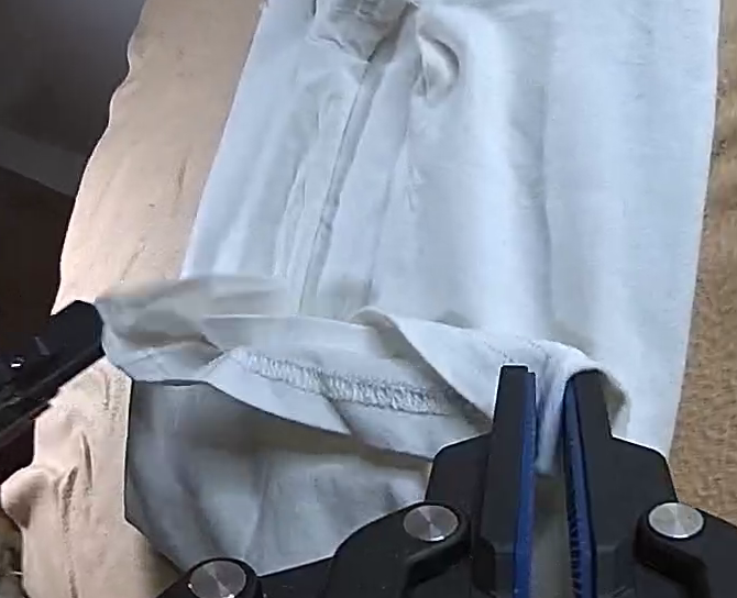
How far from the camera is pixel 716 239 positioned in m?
0.121

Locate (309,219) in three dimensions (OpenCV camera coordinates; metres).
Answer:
(-0.018, -0.024, 0.206)

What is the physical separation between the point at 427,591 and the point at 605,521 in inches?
0.99

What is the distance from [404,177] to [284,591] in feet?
0.399

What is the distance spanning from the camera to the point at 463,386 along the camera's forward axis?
135mm

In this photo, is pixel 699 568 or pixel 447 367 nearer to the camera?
pixel 699 568

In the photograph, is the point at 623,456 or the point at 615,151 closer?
the point at 623,456

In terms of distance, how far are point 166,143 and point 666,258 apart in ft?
1.007

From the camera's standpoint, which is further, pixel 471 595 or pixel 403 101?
pixel 403 101

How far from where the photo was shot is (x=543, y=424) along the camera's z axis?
116mm

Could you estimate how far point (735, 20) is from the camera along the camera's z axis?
0.413 feet

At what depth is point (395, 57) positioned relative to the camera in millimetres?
200

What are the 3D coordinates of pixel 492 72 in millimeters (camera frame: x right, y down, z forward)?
(30, -57, 164)

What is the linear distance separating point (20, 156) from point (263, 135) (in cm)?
144.7

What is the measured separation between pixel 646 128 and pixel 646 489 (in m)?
0.084

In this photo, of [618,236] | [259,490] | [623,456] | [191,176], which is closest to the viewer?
[623,456]

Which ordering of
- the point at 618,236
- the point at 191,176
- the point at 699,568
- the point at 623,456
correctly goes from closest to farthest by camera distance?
the point at 699,568, the point at 623,456, the point at 618,236, the point at 191,176

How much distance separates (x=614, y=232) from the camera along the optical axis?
5.24 inches

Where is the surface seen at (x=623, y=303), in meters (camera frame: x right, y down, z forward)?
(0.050, 0.001, 0.128)

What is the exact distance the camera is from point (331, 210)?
0.656ft

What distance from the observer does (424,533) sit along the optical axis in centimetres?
8.2

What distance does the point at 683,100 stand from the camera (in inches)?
5.19

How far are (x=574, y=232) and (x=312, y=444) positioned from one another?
8.3 centimetres
